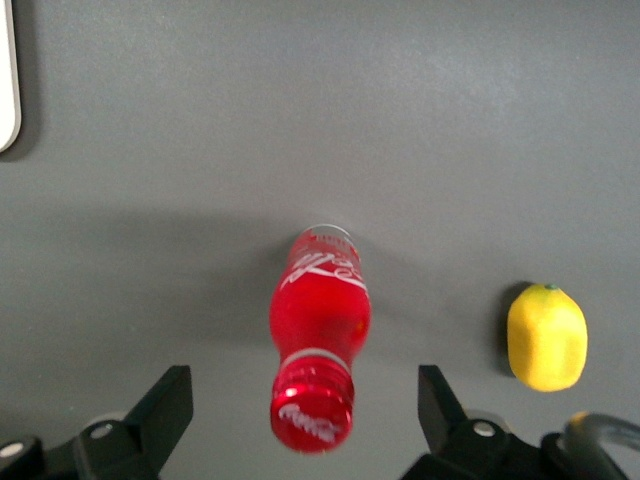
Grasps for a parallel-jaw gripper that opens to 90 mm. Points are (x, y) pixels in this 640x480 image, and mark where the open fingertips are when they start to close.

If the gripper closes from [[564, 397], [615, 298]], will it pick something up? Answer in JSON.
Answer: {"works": false, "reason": "misses"}

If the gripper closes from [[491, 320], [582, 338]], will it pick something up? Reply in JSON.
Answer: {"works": true}

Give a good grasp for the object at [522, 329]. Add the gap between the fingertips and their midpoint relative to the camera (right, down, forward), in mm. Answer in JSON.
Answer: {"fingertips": [[509, 378], [564, 278]], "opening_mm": 89, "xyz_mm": [162, 69, 293]}

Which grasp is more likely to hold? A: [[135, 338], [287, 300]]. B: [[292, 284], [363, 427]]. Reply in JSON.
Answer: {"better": "B", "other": "misses"}

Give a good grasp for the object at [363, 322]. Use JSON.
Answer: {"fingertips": [[223, 359], [406, 343]]}

